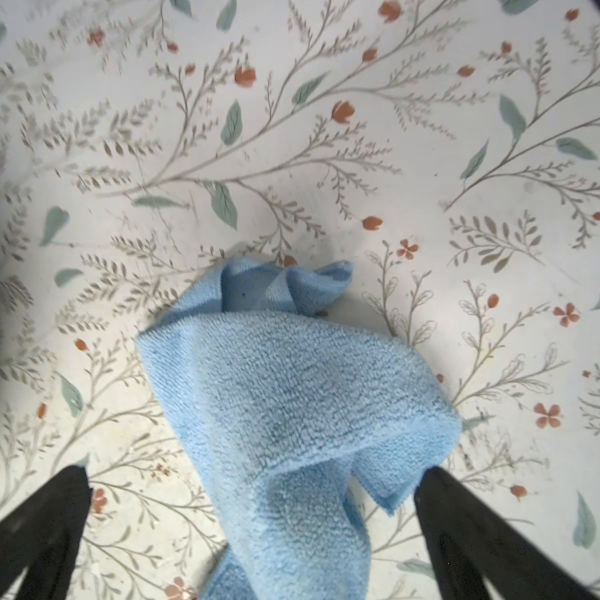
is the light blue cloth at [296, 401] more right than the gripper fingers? yes
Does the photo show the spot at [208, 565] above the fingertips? no
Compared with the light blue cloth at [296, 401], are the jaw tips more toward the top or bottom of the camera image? bottom
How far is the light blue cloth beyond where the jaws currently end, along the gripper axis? approx. 5 cm
